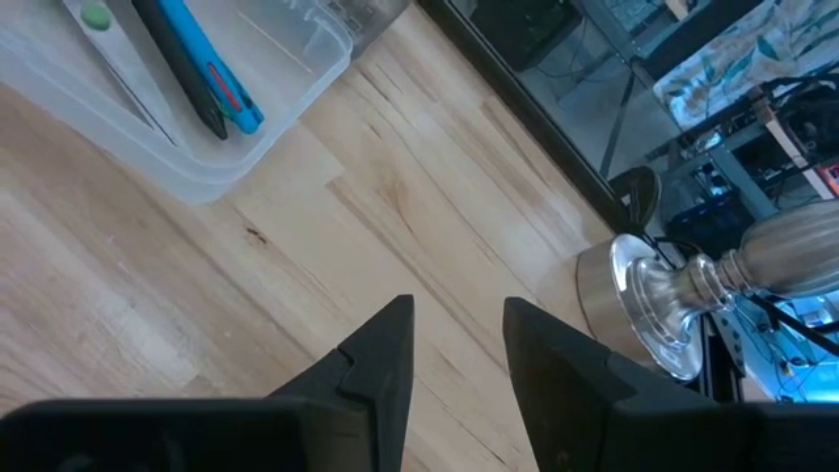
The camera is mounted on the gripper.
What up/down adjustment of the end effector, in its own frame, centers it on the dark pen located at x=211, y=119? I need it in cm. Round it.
4 up

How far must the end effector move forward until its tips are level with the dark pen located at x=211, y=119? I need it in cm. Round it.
11

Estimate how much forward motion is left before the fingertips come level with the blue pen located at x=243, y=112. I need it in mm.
115

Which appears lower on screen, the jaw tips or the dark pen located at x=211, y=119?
The jaw tips.

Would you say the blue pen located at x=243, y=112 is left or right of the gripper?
left

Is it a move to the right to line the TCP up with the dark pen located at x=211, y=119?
No.

